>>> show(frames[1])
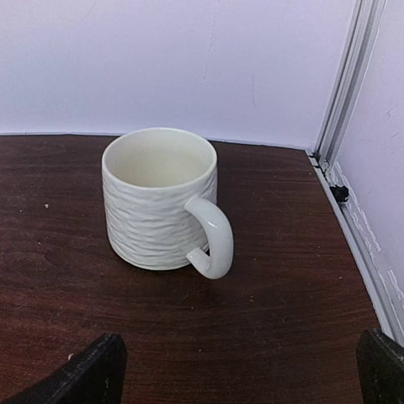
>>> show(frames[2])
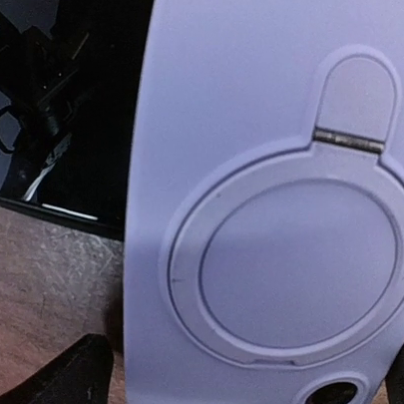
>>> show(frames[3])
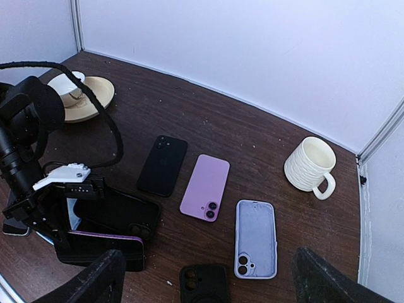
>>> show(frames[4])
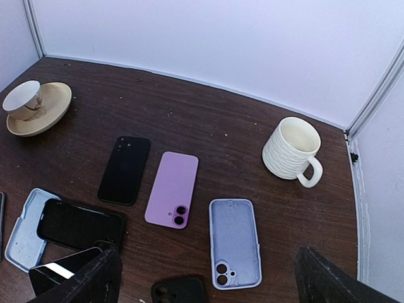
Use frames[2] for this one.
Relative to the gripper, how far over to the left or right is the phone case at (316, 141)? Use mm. right by 12 mm
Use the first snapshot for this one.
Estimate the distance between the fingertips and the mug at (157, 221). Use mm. roughly 124 mm
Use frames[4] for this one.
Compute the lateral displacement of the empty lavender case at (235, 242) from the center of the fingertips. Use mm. right by 46 mm
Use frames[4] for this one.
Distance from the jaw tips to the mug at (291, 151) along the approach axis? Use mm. roughly 261 mm
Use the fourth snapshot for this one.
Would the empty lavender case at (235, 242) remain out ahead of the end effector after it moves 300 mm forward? no
